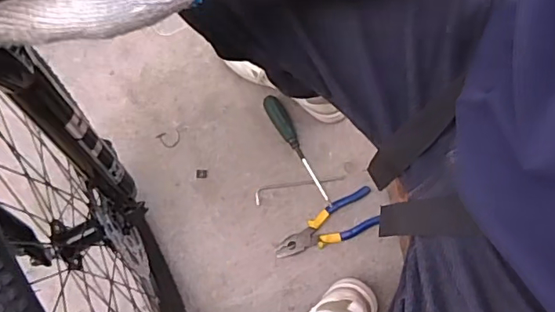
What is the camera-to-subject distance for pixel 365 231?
867 mm

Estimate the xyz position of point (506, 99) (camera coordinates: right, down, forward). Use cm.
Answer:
(17.0, -4.2, 36.9)

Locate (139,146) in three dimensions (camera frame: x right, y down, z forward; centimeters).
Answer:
(-25.2, -1.7, 94.5)

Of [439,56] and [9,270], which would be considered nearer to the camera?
[9,270]

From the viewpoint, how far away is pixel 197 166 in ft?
3.072

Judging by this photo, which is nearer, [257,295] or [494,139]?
[494,139]

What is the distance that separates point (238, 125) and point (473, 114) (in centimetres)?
58.8

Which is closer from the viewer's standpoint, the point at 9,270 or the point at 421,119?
the point at 9,270

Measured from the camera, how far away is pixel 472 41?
0.483m

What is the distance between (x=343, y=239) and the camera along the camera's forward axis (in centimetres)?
86.8

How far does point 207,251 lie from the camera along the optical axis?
896mm

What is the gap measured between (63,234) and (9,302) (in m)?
0.291

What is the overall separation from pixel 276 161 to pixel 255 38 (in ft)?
1.485

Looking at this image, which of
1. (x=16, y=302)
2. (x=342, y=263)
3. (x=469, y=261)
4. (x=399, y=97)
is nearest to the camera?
(x=16, y=302)

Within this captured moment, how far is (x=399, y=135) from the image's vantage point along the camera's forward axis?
0.482 metres

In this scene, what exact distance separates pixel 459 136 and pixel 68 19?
306 millimetres

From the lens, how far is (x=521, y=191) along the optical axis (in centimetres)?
35.4

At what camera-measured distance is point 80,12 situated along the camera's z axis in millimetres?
302

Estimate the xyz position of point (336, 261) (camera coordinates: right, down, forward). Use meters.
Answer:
(0.103, 0.181, 0.872)

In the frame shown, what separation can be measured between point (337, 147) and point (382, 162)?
0.403 metres

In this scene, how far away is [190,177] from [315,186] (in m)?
0.228

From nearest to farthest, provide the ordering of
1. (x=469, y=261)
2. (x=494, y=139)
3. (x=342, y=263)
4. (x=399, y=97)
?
(x=494, y=139)
(x=469, y=261)
(x=399, y=97)
(x=342, y=263)

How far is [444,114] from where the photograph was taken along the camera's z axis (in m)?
0.451
